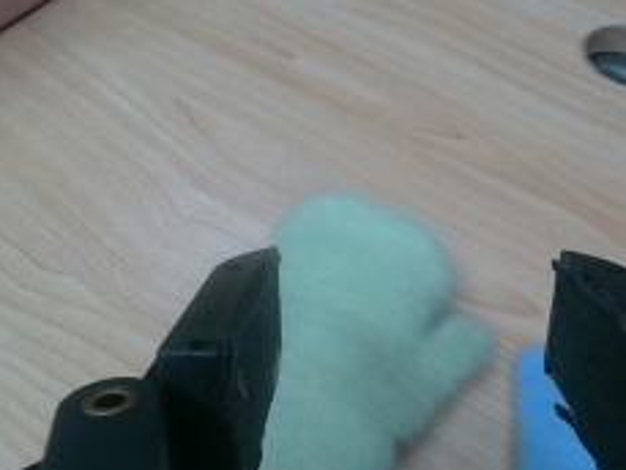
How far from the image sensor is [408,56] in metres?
0.304

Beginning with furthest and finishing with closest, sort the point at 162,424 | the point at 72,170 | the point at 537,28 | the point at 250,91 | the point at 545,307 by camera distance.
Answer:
1. the point at 537,28
2. the point at 250,91
3. the point at 72,170
4. the point at 545,307
5. the point at 162,424

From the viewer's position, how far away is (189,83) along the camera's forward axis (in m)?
0.298

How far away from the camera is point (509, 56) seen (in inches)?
11.92

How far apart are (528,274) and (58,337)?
0.179 metres

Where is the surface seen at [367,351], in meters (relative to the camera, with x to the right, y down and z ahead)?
(0.018, 0.039, 0.196)

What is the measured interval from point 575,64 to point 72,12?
26.5cm

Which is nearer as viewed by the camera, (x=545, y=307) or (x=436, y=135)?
(x=545, y=307)

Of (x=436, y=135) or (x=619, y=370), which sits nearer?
(x=619, y=370)

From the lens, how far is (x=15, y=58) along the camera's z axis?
0.313 m

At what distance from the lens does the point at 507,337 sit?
21.4cm

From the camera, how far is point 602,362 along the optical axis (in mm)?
77

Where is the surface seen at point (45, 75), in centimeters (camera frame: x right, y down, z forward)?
(-13.0, -7.8, 30.5)

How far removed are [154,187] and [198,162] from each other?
2.2cm

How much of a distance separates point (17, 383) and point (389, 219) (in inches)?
5.74

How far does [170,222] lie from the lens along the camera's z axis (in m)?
0.250

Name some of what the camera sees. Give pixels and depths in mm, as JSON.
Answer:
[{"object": "green mitten", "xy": [367, 340], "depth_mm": 198}]

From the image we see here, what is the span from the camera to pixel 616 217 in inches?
9.55
